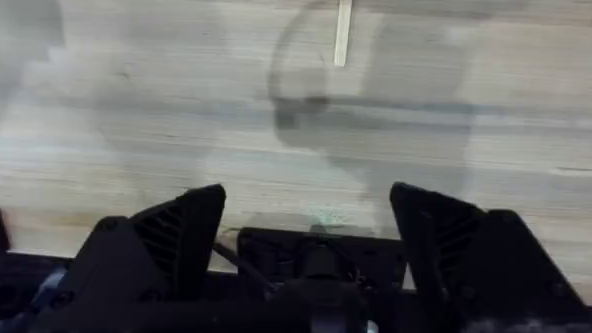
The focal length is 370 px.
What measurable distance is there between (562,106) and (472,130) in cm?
8.6

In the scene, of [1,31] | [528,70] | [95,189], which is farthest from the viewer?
[95,189]

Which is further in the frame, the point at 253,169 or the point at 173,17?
the point at 253,169

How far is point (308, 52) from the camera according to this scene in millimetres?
355

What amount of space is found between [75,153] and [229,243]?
20.1 centimetres

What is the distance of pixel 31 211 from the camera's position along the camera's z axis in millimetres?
451

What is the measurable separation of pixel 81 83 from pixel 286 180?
237mm

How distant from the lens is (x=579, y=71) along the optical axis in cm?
34.1

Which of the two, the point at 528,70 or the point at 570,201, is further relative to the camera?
the point at 570,201

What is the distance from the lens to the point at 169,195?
42.8 centimetres

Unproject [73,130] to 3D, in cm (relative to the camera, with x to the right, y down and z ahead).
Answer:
(-24.4, -4.0, 40.6)

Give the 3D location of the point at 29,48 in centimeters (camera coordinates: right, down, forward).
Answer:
(-26.9, -12.0, 37.6)

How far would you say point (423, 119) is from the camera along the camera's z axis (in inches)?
14.59

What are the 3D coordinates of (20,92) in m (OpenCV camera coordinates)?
(-0.292, -0.079, 0.394)

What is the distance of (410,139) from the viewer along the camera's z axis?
38.0 centimetres

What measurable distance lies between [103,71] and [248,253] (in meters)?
0.25

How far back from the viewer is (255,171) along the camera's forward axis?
40.8cm

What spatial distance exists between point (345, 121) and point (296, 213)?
122 mm

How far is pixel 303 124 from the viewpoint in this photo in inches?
15.07

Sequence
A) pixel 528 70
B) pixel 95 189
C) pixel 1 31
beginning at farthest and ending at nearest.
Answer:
pixel 95 189, pixel 1 31, pixel 528 70

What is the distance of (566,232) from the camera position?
1.329ft

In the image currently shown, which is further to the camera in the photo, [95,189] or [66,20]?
[95,189]

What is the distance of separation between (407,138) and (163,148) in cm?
26.4
